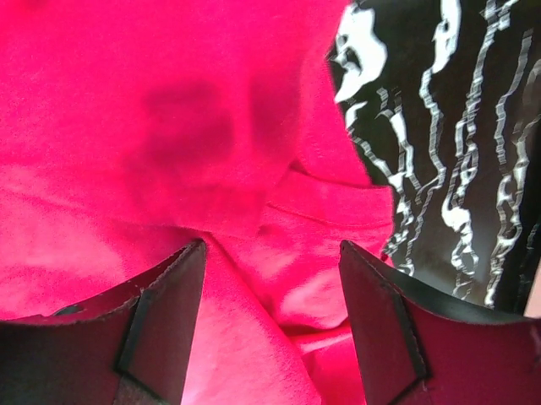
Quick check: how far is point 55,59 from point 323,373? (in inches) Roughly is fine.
About 8 in apart.
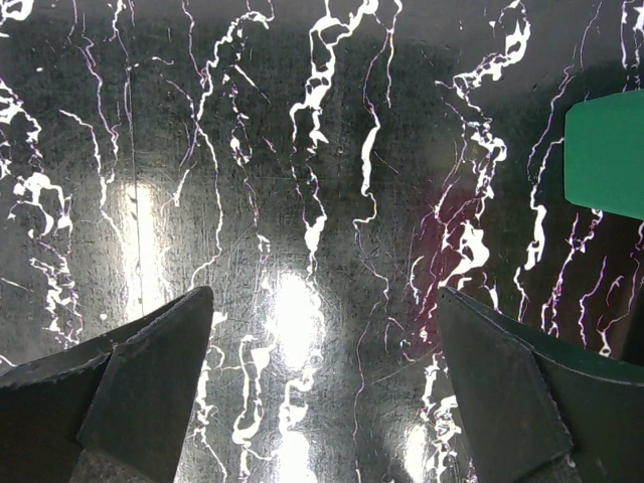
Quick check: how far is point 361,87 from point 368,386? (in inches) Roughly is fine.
About 9 in apart.
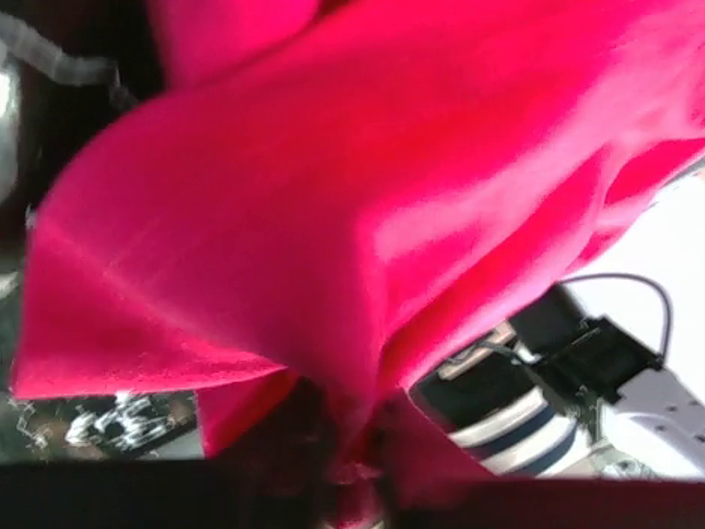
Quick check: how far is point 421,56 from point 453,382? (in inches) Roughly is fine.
About 48 in apart.
